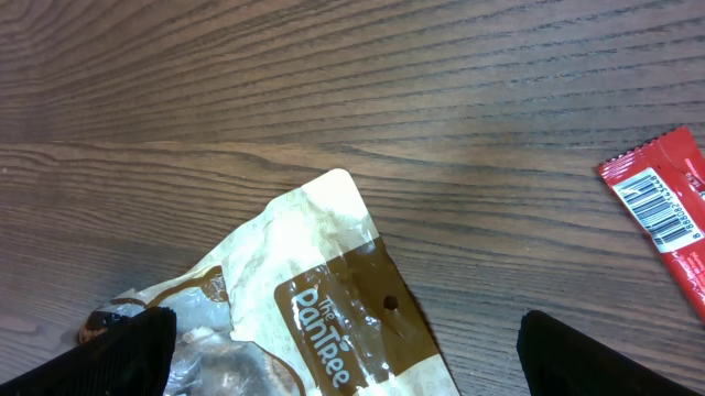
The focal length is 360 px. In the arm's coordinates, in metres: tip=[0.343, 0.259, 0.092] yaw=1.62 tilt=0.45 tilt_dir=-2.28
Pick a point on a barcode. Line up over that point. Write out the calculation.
Barcode: at (652, 202)
Going straight down, the gripper lands at: (413, 239)
Error right in the image ≈ 0.100 m
Error up in the image ≈ 0.025 m
Image right, in the arm's axes = (cos(yaw), sin(yaw)) = (cos(1.62), sin(1.62)) = (-0.049, 0.999)
Image up, in the arm's axes = (-sin(yaw), cos(yaw)) = (-0.999, -0.049)
Move = error right × image right + error up × image up = 0.100 × (-0.049, 0.999) + 0.025 × (-0.999, -0.049) = (-0.030, 0.099) m
New position = tip + move = (0.343, 0.259) + (-0.030, 0.099) = (0.313, 0.358) m
Length of the move = √((-0.030)² + 0.099²) = 0.103 m
Lined up before the move (within 0.02 m)? 0.103 ≥ 0.02, so no
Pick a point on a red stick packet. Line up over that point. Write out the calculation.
Red stick packet: at (654, 176)
Going straight down, the gripper lands at: (413, 239)
Error right in the image ≈ 0.101 m
Error up in the image ≈ 0.037 m
Image right, in the arm's axes = (cos(yaw), sin(yaw)) = (cos(1.62), sin(1.62)) = (-0.049, 0.999)
Image up, in the arm's axes = (-sin(yaw), cos(yaw)) = (-0.999, -0.049)
Move = error right × image right + error up × image up = 0.101 × (-0.049, 0.999) + 0.037 × (-0.999, -0.049) = (-0.042, 0.099) m
New position = tip + move = (0.343, 0.259) + (-0.042, 0.099) = (0.301, 0.358) m
Length of the move = √((-0.042)² + 0.099²) = 0.108 m
Lined up before the move (within 0.02 m)? 0.108 ≥ 0.02, so no
